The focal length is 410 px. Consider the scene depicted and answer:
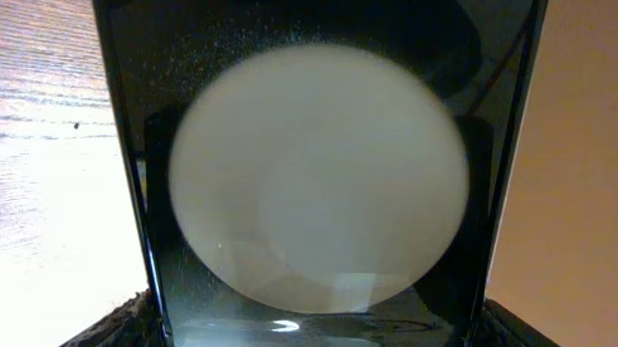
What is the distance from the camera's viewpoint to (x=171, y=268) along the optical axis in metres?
0.087

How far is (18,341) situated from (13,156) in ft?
0.489

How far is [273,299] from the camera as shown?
0.291 ft

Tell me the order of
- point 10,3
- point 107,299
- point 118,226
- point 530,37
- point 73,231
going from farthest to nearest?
1. point 107,299
2. point 118,226
3. point 73,231
4. point 10,3
5. point 530,37

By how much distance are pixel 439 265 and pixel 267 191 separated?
1.52 inches

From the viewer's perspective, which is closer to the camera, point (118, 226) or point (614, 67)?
point (118, 226)

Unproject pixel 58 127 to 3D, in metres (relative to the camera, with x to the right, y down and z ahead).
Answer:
(-0.139, -0.026, 0.231)

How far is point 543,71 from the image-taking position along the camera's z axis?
2.322 ft

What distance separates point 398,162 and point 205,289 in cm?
4.9

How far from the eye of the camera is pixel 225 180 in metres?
0.079

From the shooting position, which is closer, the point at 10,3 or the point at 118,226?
the point at 10,3

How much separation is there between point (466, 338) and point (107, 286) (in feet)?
1.054

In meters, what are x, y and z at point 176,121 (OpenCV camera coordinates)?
(-0.024, -0.010, 0.076)

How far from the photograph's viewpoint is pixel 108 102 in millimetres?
249

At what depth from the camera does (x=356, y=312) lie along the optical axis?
3.49 inches

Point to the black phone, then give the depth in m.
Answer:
[317, 187], 0.079 m

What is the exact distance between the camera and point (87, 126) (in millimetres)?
245

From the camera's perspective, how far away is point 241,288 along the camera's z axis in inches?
3.47
